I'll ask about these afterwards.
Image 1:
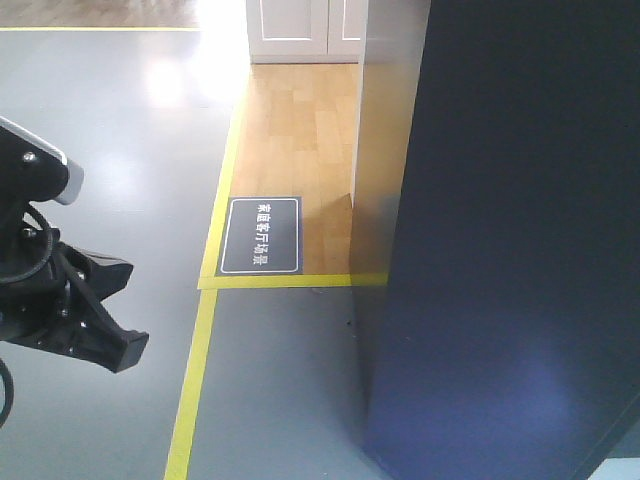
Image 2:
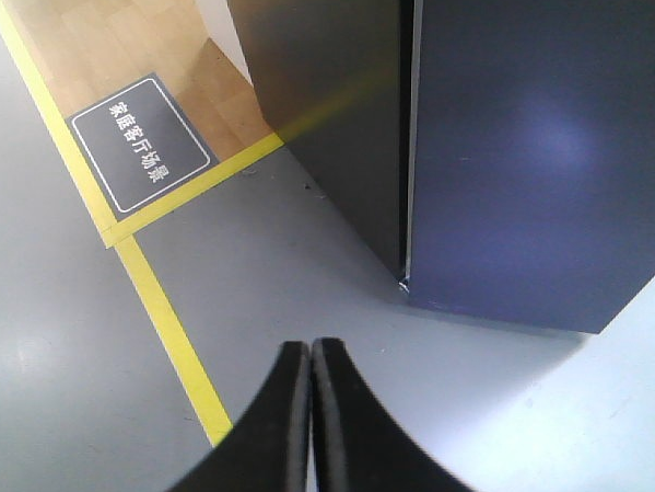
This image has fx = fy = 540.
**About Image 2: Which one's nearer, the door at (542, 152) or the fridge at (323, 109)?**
the door

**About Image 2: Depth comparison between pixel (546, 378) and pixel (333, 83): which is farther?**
pixel (546, 378)

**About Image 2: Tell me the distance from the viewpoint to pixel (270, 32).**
roughly 36.7 inches

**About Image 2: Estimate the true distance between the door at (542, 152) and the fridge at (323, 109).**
roughly 16.1 inches

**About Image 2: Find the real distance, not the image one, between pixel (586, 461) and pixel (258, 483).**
roughly 43.6 inches

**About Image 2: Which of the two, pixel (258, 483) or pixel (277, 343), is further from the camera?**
pixel (277, 343)

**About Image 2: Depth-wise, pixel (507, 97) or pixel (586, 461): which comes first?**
pixel (507, 97)

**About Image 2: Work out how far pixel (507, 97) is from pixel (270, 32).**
roughly 20.2 inches

